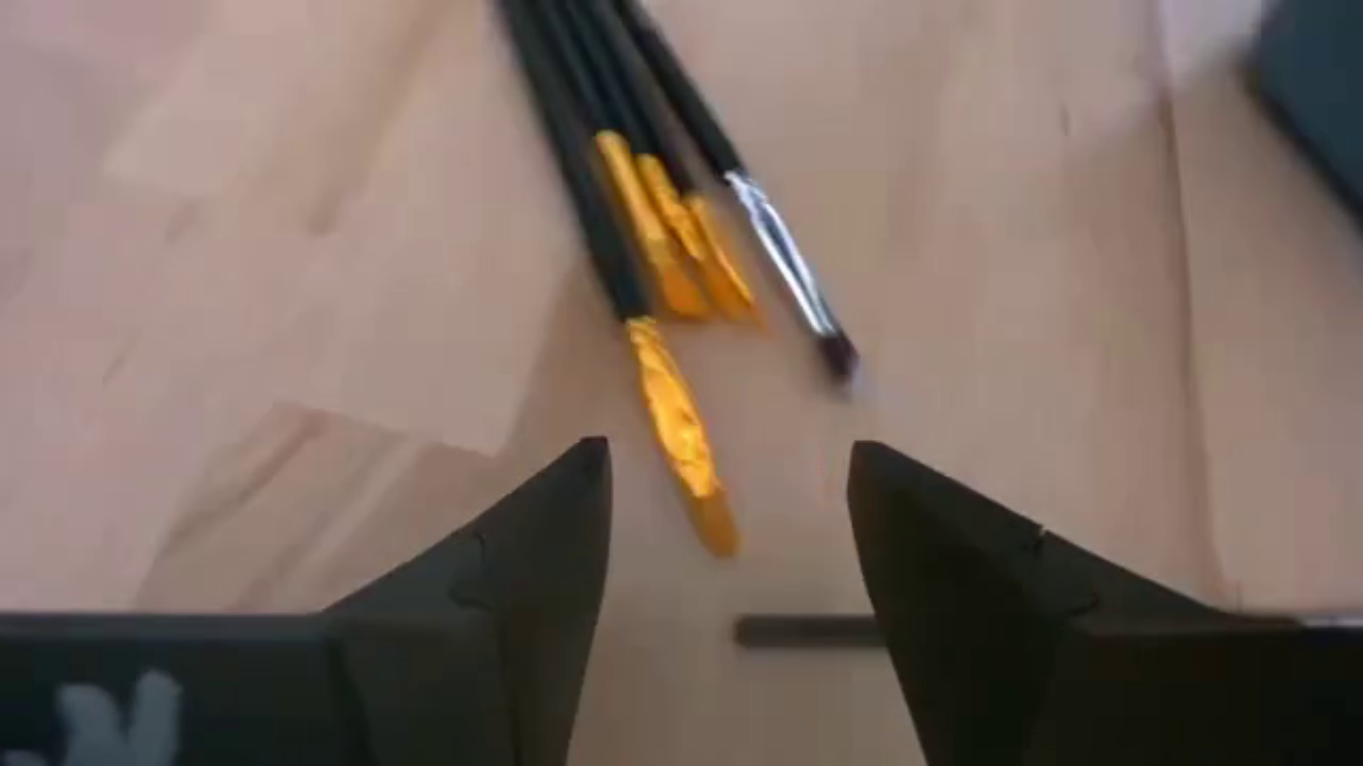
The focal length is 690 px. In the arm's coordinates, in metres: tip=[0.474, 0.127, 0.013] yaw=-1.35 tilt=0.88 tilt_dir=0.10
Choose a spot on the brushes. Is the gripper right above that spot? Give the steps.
Brushes: pixel (642, 192)
Where the gripper would land: (726, 527)
Gap right in the image ≈ -0.017 m
Gap up in the image ≈ 0.065 m
Image right, in the arm's axes = (cos(yaw), sin(yaw)) = (cos(-1.35), sin(-1.35)) = (0.219, -0.976)
Image up, in the arm's axes = (-sin(yaw), cos(yaw)) = (0.976, 0.219)
Move = gap right × image right + gap up × image up = -0.017 × (0.219, -0.976) + 0.065 × (0.976, 0.219) = (0.060, 0.031) m
New position = tip + move = (0.474, 0.127) + (0.060, 0.031) = (0.534, 0.158) m
Length of the move = √(0.060² + 0.031²) = 0.068 m
Lined up (within 0.02 m)? 0.068 ≥ 0.02, so no
